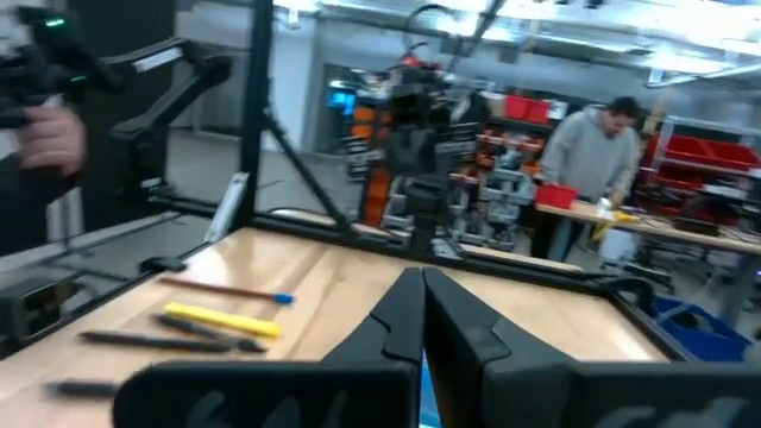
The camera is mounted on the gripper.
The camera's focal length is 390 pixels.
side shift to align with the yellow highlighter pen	left: 0.166m
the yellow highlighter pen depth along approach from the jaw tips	0.269m
